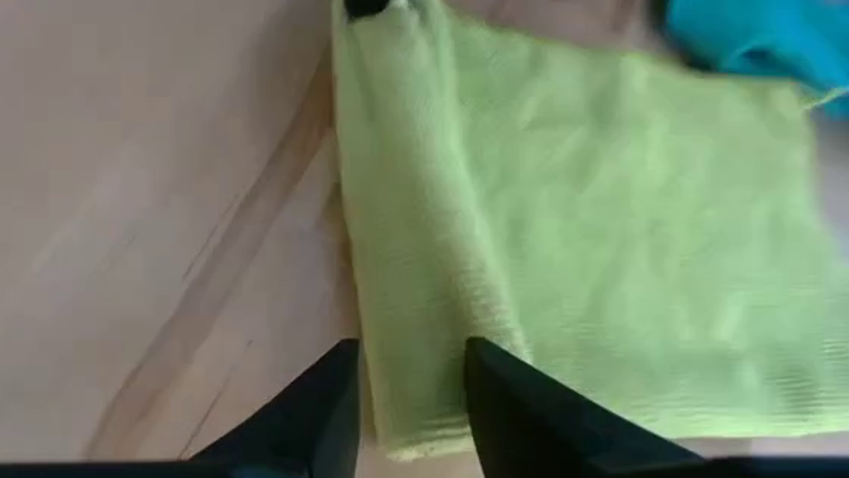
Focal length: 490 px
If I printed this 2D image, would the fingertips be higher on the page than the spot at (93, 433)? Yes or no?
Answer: yes
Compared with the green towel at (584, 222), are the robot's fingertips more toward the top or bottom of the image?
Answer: bottom
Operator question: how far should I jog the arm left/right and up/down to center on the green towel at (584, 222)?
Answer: right: 0.060 m and up: 0.016 m
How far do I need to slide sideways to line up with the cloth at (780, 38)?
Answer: right: 0.169 m
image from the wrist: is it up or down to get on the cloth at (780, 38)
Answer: up
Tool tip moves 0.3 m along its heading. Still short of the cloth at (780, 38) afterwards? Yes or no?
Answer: no
